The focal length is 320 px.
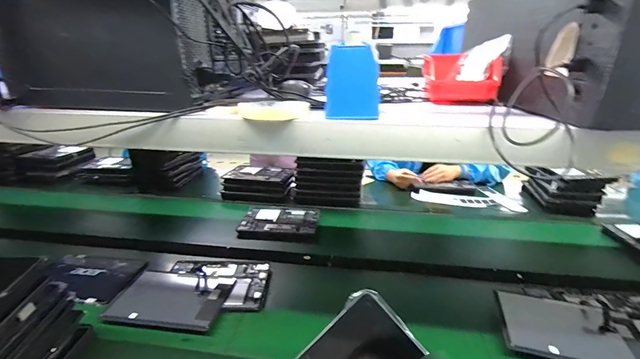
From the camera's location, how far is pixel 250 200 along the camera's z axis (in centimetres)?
127.6

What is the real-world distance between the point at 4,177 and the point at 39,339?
1538mm

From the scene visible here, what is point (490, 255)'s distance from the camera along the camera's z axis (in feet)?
3.438

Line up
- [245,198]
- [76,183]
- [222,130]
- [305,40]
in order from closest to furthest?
[222,130] → [305,40] → [245,198] → [76,183]

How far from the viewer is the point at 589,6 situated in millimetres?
327

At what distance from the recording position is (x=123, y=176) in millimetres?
1482

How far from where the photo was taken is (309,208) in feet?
3.850

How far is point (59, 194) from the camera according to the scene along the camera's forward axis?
55.38 inches

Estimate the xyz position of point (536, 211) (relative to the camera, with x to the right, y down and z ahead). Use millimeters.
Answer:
(790, 117, 1160)

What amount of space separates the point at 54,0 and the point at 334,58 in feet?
1.343

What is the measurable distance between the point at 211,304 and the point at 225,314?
0.042 meters

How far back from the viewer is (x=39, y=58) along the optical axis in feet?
1.779

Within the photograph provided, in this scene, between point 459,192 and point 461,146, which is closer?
point 461,146

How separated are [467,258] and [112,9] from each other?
1161 millimetres

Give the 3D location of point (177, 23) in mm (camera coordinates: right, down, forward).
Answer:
(-189, -208, 422)

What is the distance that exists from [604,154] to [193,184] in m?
1.535

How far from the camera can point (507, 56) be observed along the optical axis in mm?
503

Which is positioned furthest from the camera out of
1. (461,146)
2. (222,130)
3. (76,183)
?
(76,183)

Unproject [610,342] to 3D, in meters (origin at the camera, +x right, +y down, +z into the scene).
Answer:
(0.546, 0.307, 0.597)

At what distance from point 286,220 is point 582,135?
856 millimetres

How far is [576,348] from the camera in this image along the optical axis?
58.0cm

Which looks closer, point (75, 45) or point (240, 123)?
point (240, 123)

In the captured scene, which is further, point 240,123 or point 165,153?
point 165,153
